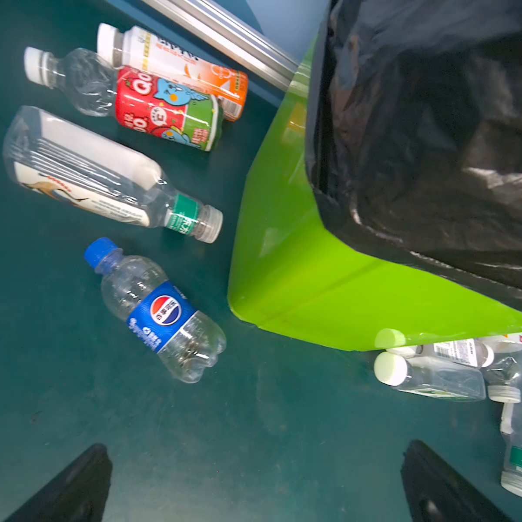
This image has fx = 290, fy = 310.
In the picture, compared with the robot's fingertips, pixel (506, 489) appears lower.
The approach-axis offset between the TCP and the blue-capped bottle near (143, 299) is 17.4 centimeters.
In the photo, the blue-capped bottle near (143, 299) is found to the left of the gripper.
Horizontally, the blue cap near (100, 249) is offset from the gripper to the left.
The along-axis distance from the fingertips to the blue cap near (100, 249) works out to 20.1 centimeters.
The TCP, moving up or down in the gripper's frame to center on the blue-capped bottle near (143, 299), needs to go 4.3 centimeters down.
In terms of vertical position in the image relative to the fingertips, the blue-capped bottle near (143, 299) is further up.
